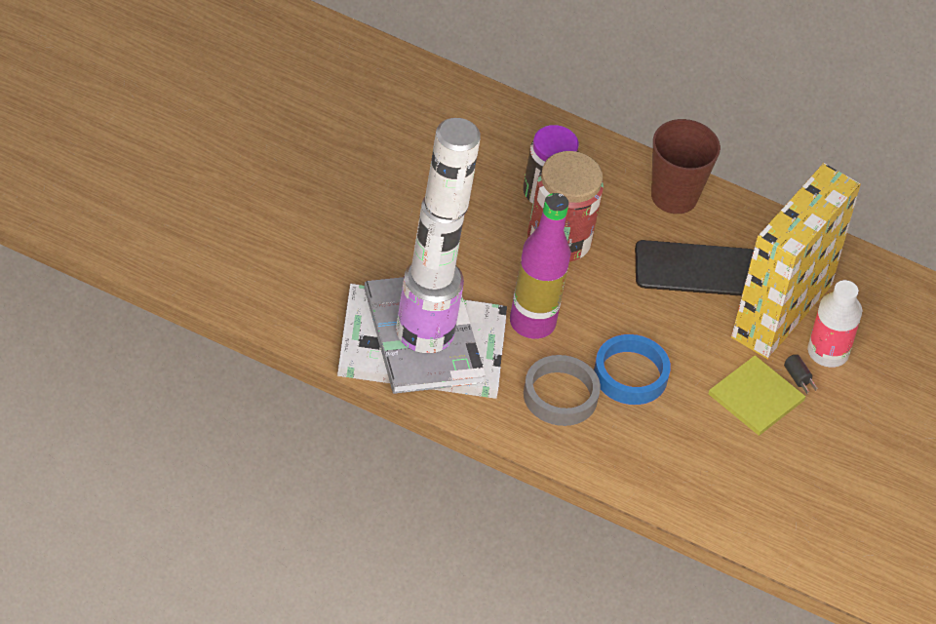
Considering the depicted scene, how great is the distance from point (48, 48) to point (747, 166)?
1.361m

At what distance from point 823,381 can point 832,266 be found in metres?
0.156

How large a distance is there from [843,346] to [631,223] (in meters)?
0.340

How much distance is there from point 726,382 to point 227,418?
3.285 ft

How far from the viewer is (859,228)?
246.64 inches

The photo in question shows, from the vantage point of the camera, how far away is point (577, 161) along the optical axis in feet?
17.039

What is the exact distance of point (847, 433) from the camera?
202.08 inches

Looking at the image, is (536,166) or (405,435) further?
(405,435)

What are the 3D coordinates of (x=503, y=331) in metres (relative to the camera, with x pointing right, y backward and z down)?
(0.045, -5.152, 0.024)

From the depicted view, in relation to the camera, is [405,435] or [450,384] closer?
[450,384]

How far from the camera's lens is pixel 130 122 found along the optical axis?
5.326 meters

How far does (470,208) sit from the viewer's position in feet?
17.387

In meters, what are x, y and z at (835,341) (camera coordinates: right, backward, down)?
(0.465, -5.159, 0.038)

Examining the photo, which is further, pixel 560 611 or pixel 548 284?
pixel 560 611

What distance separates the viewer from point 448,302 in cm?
502.2

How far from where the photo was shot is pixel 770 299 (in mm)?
5118

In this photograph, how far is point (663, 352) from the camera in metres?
5.151
